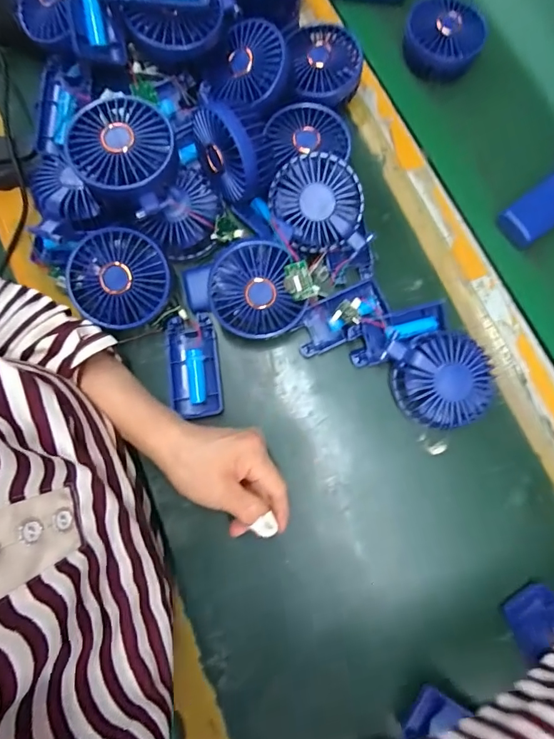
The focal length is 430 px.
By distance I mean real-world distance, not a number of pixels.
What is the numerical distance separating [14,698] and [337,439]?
26.8 centimetres

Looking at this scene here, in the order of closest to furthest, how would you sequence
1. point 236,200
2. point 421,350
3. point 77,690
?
point 77,690
point 421,350
point 236,200

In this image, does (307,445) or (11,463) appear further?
(307,445)

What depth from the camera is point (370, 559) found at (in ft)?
1.279

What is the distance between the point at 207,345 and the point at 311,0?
41.6 centimetres

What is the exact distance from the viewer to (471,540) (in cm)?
38.5

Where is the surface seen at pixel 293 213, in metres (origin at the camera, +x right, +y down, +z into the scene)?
(0.015, -0.136, 0.364)

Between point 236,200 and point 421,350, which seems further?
point 236,200

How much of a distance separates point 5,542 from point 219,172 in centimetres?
32.4

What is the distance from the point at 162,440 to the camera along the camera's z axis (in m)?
0.349

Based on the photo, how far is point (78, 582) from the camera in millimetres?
256

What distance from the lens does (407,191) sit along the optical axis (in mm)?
424

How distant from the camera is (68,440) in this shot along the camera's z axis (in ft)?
0.940

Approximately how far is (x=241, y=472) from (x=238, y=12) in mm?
416

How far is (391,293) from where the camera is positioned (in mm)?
423

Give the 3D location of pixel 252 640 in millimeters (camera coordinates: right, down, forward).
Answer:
(-18, 222, 388)

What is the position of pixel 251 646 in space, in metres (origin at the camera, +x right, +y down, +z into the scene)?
(-0.019, 0.226, 0.388)

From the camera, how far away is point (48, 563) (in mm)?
250

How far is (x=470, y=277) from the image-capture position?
41.0 centimetres

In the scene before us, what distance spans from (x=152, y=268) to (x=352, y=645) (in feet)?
1.179

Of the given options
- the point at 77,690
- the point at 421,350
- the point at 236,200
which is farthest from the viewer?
the point at 236,200

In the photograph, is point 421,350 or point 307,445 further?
point 307,445

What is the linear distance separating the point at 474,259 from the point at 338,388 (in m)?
0.193
